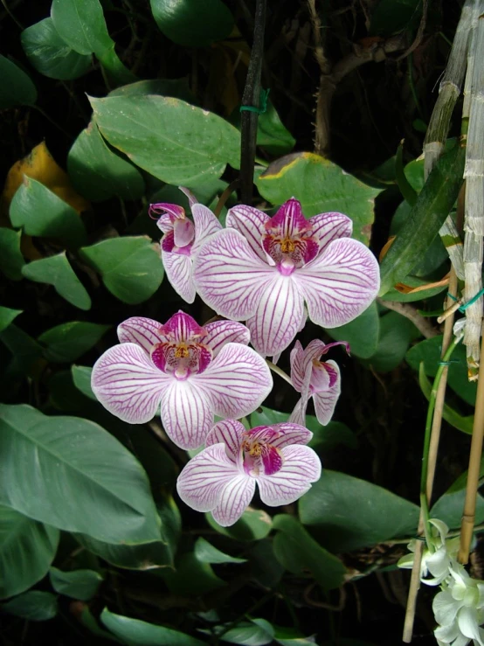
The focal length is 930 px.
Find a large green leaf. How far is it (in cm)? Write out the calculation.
Location: (169, 136)
Endpoints: (93, 110), (238, 163)
Span in pixels = sqrt((238 - 93)^2 + (163 - 110)^2) = 154 px
True span ≈ 9.3 cm
Distance = focal length * true span / span in pixels = 930 * 9.3 / 154 = 56.2 cm
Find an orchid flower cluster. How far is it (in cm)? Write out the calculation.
Location: (223, 354)
Endpoints: (191, 506), (286, 202)
Span in pixels = sqrt((286 - 191)^2 + (506 - 202)^2) = 318 px
True span ≈ 15.5 cm
Distance = focal length * true span / span in pixels = 930 * 15.5 / 318 = 45.3 cm
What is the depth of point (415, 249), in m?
0.471
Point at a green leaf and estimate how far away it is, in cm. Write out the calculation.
Location: (424, 219)
Endpoints: (382, 293), (462, 148)
Span in pixels = sqrt((462 - 382)^2 + (293 - 148)^2) = 166 px
True span ≈ 8.4 cm
Distance = focal length * true span / span in pixels = 930 * 8.4 / 166 = 47.1 cm
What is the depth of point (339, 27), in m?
0.594
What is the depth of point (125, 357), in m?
0.452
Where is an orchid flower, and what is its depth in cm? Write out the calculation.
Location: (286, 273)
Endpoints: (193, 271), (378, 274)
Span in pixels = sqrt((378 - 193)^2 + (274 - 271)^2) = 185 px
True span ≈ 8.7 cm
Distance = focal length * true span / span in pixels = 930 * 8.7 / 185 = 43.7 cm
